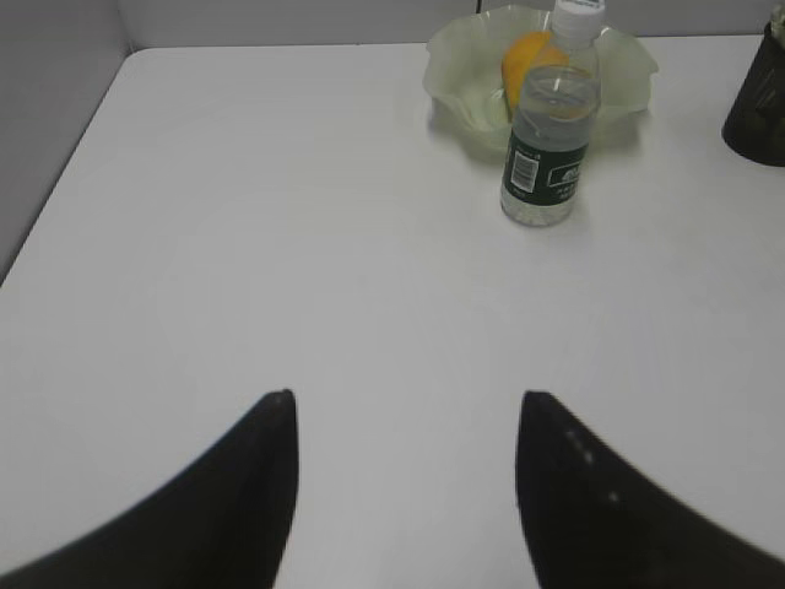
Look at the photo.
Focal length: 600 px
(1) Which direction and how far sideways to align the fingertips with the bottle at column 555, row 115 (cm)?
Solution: Right 10.6cm.
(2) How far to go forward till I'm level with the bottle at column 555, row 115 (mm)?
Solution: About 327mm.
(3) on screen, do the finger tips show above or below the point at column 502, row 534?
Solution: Above.
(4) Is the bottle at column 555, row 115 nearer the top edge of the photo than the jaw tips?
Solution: Yes.
